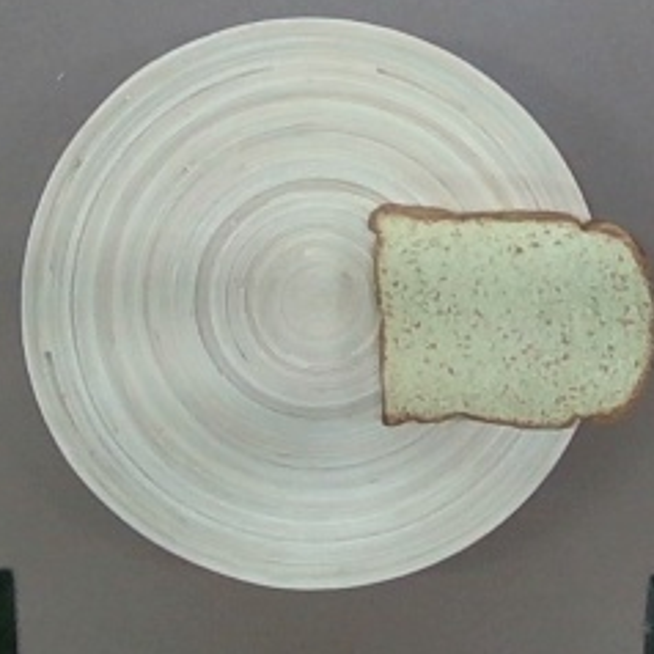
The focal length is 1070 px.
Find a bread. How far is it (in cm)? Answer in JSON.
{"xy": [515, 317], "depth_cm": 53.5}
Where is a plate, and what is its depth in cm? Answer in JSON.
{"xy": [196, 265], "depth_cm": 56.6}
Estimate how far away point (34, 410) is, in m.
0.591
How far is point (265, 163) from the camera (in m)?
0.556
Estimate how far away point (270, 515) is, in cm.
57.1
